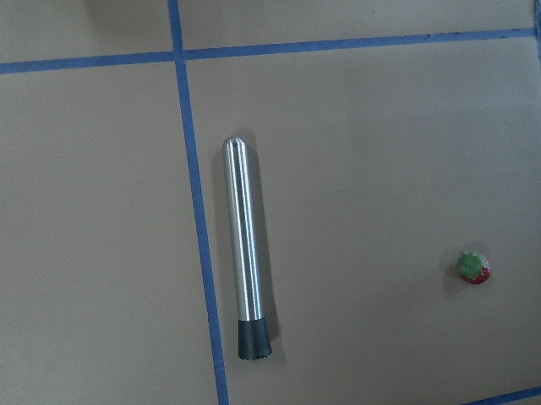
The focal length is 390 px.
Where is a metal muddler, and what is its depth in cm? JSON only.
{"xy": [254, 345], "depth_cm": 36.6}
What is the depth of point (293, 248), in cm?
39.4
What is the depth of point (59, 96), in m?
0.366
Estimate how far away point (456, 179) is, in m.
0.422
